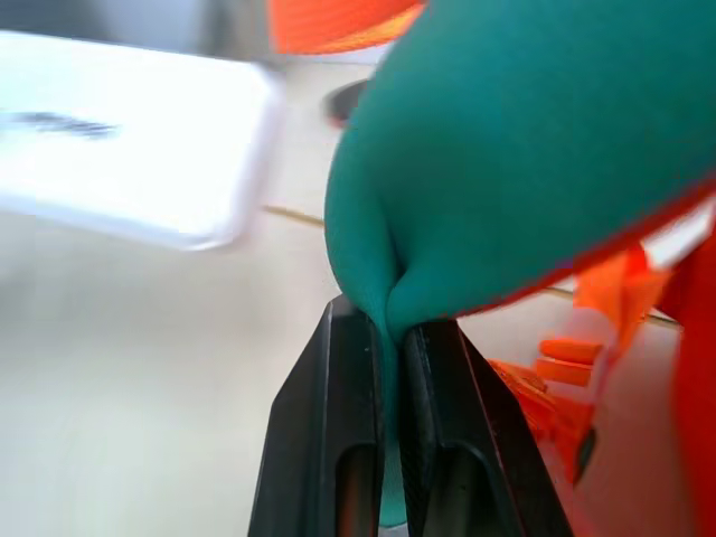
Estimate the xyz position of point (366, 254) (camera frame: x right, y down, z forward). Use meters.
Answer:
(0.002, -0.002, 0.074)

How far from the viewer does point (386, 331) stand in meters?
0.075

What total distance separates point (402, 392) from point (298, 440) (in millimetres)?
20

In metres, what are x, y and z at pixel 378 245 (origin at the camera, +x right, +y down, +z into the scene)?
(0.004, -0.004, 0.074)

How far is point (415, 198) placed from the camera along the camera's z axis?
68mm

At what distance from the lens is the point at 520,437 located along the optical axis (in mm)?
61

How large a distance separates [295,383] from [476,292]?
0.031m

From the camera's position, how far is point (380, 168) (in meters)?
0.069

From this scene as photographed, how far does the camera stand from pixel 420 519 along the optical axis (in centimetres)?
6.5

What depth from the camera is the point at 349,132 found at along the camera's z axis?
0.074 meters

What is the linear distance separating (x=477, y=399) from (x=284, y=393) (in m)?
0.028

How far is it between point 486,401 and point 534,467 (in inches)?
0.40

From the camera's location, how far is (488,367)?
67 millimetres

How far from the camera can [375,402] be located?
0.200ft

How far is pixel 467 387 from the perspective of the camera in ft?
0.209

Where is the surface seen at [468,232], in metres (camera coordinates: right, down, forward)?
(0.017, -0.005, 0.066)
